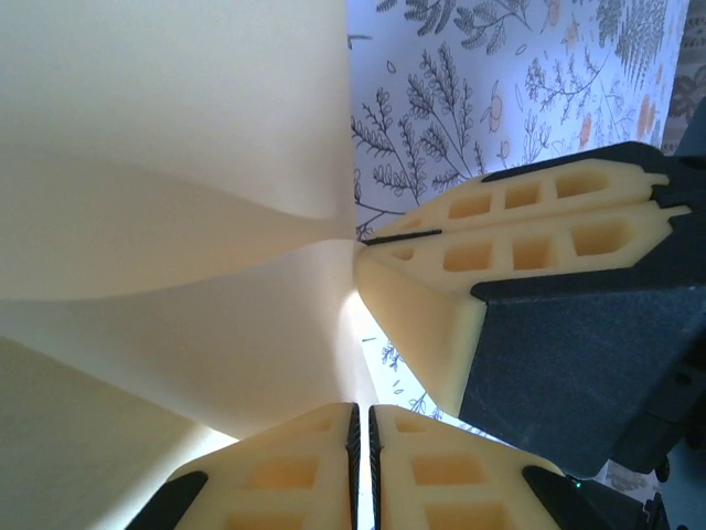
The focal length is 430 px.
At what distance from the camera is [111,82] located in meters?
0.065

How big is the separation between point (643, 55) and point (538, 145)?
0.221 metres

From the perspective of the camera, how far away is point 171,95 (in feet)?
0.238

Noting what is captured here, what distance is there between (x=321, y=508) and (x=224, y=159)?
2.44 inches

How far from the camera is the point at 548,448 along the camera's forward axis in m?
0.091

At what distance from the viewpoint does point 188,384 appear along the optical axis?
0.084 m

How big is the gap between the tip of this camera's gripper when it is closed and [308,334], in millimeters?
24

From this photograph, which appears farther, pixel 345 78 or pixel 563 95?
pixel 563 95

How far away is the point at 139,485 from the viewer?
3.38 inches

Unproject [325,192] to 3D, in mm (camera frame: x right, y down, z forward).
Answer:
(-7, -18, 103)

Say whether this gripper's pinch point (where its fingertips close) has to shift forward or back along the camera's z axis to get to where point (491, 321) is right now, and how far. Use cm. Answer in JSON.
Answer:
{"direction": "back", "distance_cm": 1.8}

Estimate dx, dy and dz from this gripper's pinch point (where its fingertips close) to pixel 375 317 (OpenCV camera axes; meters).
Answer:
(0.003, -0.021, 0.014)

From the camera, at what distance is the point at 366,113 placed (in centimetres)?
11.4

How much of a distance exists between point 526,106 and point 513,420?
0.150 metres

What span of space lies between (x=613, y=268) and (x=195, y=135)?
75 millimetres

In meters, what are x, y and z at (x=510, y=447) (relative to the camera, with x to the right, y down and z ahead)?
(0.025, 0.029, 0.069)

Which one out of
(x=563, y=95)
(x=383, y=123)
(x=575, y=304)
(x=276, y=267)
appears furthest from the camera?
(x=563, y=95)

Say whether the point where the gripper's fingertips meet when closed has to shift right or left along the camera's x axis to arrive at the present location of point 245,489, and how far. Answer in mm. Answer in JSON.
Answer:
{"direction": "left", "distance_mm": 17}

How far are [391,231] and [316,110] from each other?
0.108ft

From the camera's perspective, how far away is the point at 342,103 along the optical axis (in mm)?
106

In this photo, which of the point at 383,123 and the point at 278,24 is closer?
the point at 278,24

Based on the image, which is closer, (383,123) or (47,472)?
(47,472)

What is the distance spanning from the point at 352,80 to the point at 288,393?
79mm

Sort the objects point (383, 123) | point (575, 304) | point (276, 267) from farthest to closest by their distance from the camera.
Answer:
point (383, 123), point (276, 267), point (575, 304)

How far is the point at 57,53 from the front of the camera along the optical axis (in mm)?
60

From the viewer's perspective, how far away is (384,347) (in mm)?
142

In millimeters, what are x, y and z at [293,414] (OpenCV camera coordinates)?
(-15, 36, 104)
